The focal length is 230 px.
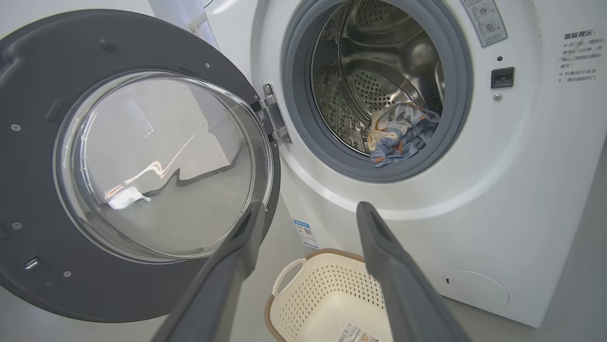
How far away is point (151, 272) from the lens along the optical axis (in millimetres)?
308

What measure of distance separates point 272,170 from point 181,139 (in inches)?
7.30

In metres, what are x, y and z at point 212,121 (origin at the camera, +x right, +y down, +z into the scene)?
(-0.160, -0.087, 0.406)

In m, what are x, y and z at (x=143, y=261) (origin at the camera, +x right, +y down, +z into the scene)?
(-0.213, 0.122, 0.304)

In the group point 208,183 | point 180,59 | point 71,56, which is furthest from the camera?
point 208,183

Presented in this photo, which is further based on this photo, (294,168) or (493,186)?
(294,168)

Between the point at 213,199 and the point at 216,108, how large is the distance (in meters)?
0.16

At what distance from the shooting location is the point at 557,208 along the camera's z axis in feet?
0.85

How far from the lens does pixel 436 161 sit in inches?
13.73

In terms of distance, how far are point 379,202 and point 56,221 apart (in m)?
0.47

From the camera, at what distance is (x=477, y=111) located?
10.97 inches

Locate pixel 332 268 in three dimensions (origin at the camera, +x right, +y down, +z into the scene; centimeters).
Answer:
(6.6, 22.2, 52.5)

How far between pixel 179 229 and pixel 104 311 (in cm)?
13.1

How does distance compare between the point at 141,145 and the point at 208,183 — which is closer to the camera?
the point at 141,145

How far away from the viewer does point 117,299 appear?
275 mm

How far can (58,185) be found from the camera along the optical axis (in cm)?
24.1

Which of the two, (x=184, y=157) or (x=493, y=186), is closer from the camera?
(x=493, y=186)

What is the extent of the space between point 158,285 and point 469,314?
1.767 feet

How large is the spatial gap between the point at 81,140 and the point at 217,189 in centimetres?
20.8

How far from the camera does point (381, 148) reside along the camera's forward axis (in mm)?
448

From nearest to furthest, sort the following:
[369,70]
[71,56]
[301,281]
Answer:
[71,56]
[301,281]
[369,70]

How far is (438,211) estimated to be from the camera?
36.9 cm

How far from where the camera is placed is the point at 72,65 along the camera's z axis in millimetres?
244
